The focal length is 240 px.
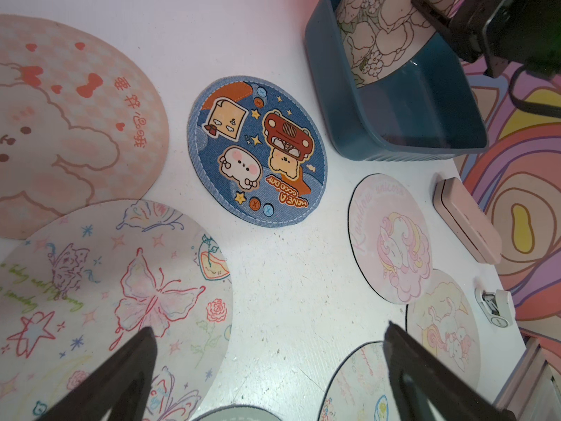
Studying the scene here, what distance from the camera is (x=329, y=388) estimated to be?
0.820 ft

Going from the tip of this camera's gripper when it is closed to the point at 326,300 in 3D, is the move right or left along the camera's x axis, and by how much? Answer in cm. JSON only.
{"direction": "right", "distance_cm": 5.8}

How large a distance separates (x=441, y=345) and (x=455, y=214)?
0.664 ft

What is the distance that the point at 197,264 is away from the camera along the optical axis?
212mm

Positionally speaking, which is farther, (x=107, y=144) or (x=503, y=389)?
(x=503, y=389)

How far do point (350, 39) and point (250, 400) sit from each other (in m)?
0.417

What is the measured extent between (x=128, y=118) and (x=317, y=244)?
234 mm

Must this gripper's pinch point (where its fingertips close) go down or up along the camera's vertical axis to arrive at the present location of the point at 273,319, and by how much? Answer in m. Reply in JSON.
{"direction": "down", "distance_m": 0.053}

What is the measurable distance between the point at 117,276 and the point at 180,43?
240 mm

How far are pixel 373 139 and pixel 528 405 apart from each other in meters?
0.532

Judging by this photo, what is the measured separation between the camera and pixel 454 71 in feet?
1.618

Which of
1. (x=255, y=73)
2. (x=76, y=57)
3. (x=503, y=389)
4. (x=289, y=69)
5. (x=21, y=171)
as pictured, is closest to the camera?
(x=21, y=171)

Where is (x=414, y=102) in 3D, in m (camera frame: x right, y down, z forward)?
(0.271, -0.207, 0.494)

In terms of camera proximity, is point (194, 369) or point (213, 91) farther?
point (213, 91)

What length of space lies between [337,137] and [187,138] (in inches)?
7.69

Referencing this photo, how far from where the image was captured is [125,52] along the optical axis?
0.223 meters

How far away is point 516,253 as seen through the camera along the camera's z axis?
52.1 cm

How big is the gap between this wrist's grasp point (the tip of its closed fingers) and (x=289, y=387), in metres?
0.174

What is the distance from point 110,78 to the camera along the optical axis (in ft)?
0.690

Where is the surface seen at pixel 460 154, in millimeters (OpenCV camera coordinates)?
(284, -84, 388)

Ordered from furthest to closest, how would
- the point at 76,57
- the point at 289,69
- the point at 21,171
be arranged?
the point at 289,69 → the point at 76,57 → the point at 21,171

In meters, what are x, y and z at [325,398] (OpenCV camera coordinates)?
(0.045, 0.179, 0.246)

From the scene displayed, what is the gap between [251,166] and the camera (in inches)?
10.42

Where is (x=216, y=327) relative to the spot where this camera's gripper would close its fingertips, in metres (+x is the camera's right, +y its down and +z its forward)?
(-0.052, 0.048, 0.112)

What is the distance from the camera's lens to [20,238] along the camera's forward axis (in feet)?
0.510

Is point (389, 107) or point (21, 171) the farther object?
point (389, 107)

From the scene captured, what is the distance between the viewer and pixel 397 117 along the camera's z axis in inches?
17.70
